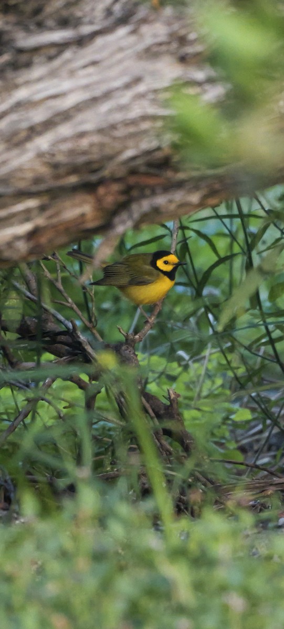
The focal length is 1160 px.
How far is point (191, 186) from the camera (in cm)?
83.4
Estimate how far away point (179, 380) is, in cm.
131.0
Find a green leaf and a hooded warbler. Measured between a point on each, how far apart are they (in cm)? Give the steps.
Green leaf: pixel (213, 268), depth ≈ 106.4 cm
Hooded warbler: pixel (138, 275), depth ≈ 146.3 cm
Difference in the image plane ≈ 7.0 cm
Depth difference = 146.3 - 106.4 = 39.9 cm
Straight-line distance = √(difference in the image plane² + depth difference²) = √(7.0² + 39.9²) = 40.5 cm
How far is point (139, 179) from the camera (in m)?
0.828
